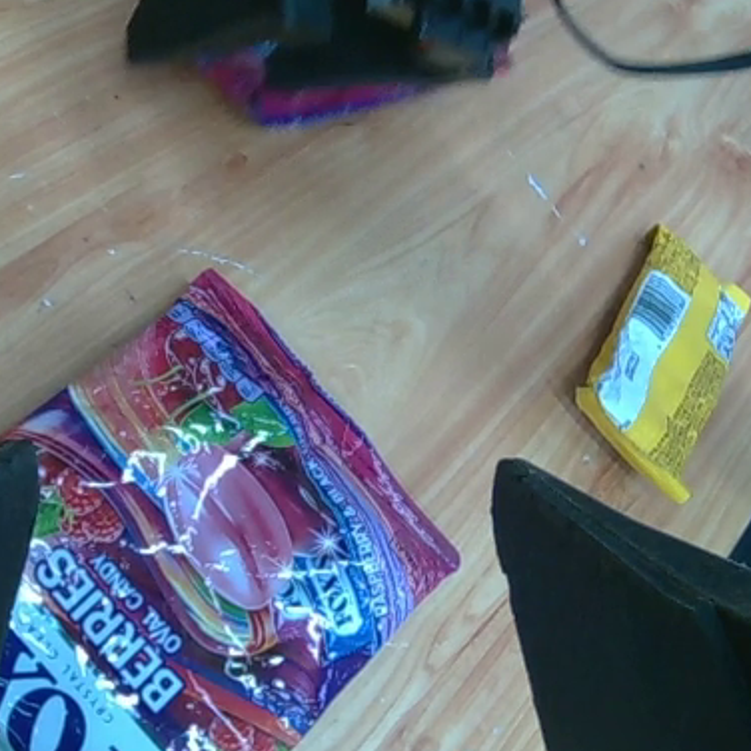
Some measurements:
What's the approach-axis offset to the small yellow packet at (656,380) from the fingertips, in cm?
roughly 12.5 centimeters
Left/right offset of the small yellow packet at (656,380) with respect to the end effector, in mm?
159 millimeters to the right
